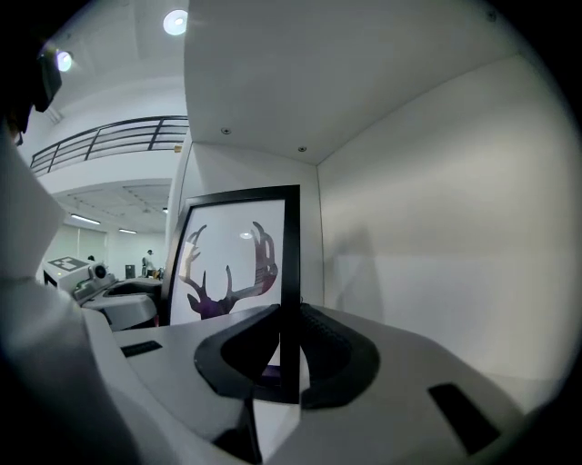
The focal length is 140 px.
### Work out how far the spot at pixel (197, 254) is from the camera's viewpoint. Use a full sentence.
In this image, the depth of the spot at pixel (197, 254) is roughly 121 millimetres.

### So which is further, the spot at pixel (240, 156) or the spot at pixel (394, 248)? Use a full sentence.
For the spot at pixel (240, 156) versus the spot at pixel (394, 248), the deeper object is the spot at pixel (240, 156).

### What's the as-the-crow-flies distance from the spot at pixel (394, 248) to the spot at pixel (252, 222)? Use a full sentence.
As the crow flies, the spot at pixel (394, 248) to the spot at pixel (252, 222) is 165 millimetres.

### Distance of the spot at pixel (395, 254) from the lens? Use a full sentence.
The estimated depth of the spot at pixel (395, 254) from the camera is 143 millimetres.

### Can you tell how far the spot at pixel (252, 222) is from the camera? Use a full sentence.
The spot at pixel (252, 222) has a depth from the camera of 126 millimetres.

### Estimate the distance from the camera to the spot at pixel (270, 193). Use a full sentence.
In camera coordinates, the spot at pixel (270, 193) has a depth of 132 millimetres.

### What's the 3D distance the spot at pixel (240, 156) to the spot at pixel (244, 194)? Use a full sentence.
A string stretched from the spot at pixel (240, 156) to the spot at pixel (244, 194) would measure 123 millimetres.

